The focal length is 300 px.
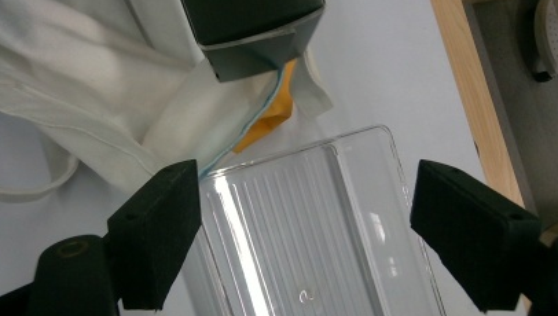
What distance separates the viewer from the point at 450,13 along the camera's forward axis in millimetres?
418

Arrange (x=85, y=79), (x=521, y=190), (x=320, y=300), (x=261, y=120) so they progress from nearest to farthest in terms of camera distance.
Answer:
1. (x=85, y=79)
2. (x=261, y=120)
3. (x=320, y=300)
4. (x=521, y=190)

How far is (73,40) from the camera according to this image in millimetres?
189

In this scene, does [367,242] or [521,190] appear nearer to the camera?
[367,242]

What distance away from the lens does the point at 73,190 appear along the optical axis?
21.4cm

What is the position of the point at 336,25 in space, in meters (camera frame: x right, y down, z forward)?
(0.061, -0.142, 0.318)

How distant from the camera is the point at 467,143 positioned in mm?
373

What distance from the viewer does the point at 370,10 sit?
33.9cm

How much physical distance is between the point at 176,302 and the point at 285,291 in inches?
3.59

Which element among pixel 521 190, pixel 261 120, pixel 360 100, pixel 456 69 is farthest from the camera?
pixel 521 190

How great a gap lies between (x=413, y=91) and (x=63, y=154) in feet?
1.14

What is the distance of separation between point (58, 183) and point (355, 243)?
250 mm

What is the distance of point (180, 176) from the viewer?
0.277 ft

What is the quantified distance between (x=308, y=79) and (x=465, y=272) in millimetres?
134

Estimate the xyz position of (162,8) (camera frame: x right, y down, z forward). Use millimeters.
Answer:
(-98, -126, 251)

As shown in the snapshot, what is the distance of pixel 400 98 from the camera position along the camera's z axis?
1.115 feet

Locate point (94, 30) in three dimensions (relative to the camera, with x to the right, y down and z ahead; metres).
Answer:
(-0.126, -0.087, 0.202)

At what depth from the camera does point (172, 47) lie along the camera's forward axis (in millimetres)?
250

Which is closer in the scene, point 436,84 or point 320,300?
point 320,300

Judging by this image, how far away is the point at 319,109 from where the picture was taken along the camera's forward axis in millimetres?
221

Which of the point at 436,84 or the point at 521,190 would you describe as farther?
the point at 521,190

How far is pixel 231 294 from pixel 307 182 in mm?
118

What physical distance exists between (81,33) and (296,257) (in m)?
0.24
